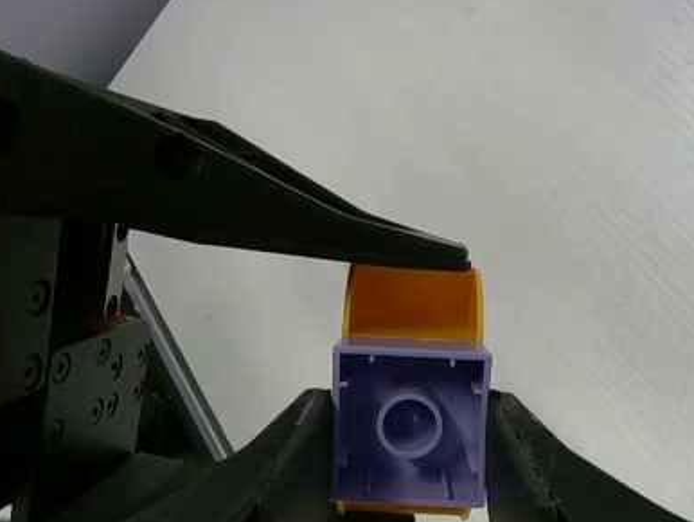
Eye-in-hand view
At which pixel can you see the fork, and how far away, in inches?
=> The camera can't see the fork from here.
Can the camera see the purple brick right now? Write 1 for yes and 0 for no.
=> 1
